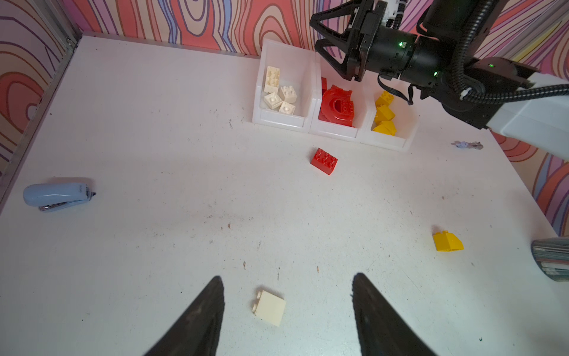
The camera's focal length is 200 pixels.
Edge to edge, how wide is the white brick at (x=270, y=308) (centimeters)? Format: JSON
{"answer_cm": 4.5}

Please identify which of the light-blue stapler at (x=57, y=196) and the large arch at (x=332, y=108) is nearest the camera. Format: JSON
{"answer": "light-blue stapler"}

